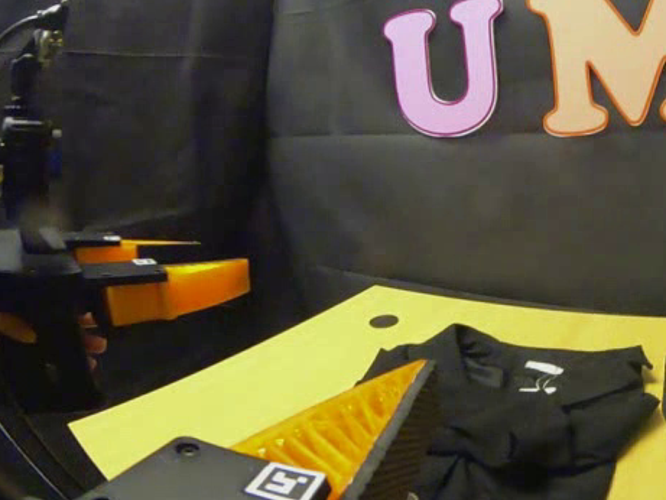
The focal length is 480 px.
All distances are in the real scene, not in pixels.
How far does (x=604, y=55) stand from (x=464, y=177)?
0.38 m

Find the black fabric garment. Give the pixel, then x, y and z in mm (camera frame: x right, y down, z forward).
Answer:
[504, 468], at (131, 229, 372)

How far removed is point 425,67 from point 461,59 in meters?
0.09

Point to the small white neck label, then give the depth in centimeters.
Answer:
(538, 382), 51.1 centimeters

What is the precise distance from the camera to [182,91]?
43.16 inches

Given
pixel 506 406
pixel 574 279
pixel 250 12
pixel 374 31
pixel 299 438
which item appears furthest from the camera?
pixel 250 12

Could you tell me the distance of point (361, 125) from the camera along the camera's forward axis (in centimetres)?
104.2

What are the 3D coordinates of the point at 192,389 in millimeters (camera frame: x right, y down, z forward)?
(-223, 223, 642)

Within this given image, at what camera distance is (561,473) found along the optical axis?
34.9 cm

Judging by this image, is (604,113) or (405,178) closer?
(604,113)

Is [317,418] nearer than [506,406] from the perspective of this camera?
Yes

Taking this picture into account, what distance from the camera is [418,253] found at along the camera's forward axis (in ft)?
3.38

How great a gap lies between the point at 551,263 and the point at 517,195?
0.519 ft

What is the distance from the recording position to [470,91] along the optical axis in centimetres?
82.6

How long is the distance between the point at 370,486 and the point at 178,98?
1.17 m

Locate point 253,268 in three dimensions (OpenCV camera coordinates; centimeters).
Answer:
(-22.8, 5.8, 132.3)

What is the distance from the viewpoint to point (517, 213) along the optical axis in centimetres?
82.8

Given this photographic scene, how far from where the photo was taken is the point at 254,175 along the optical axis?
4.202ft

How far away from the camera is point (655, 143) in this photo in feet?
1.99

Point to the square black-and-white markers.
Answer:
(283, 483)
